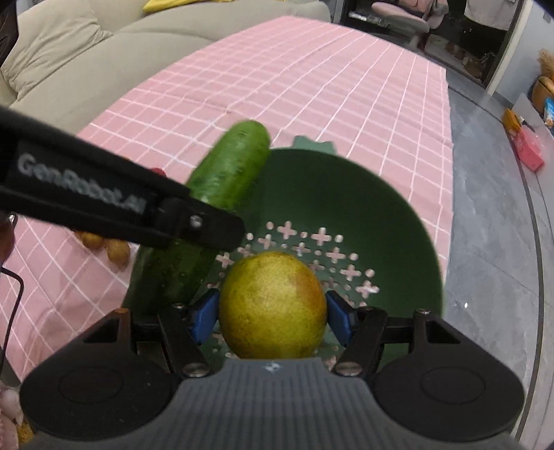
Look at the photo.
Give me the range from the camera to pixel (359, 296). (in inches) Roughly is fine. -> 8 inches
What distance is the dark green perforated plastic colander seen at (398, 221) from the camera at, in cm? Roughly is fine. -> 18 centimeters
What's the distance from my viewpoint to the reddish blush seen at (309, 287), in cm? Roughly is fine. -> 11 centimeters
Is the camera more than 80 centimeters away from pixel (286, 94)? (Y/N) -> N
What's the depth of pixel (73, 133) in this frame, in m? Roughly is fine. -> 0.34 meters
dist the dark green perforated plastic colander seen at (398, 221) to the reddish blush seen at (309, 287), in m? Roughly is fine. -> 0.11 meters
